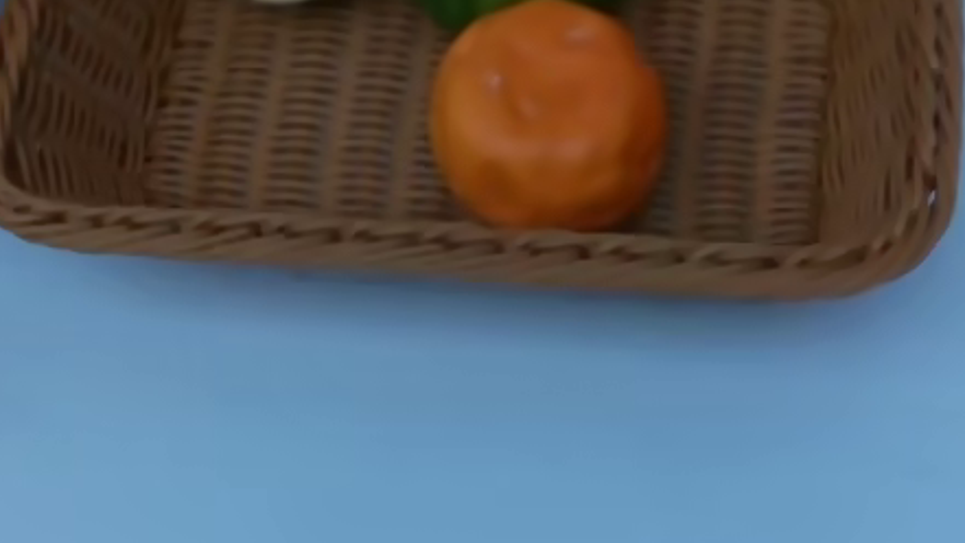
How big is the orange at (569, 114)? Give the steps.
True span ≈ 7.2 cm
Endpoints: (432, 106), (666, 120)
Span in pixels = √((666 − 432)² + (120 − 106)²) = 234 px
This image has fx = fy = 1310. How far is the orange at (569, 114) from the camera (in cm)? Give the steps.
Depth = focal length × true span / span in pixels = 1310 × 7.2 / 234 = 40.3 cm
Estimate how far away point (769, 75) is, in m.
0.46
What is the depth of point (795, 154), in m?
0.45
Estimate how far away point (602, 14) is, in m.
0.43
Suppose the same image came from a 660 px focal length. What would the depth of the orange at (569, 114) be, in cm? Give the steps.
Depth = focal length × true span / span in pixels = 660 × 7.2 / 234 = 20.3 cm
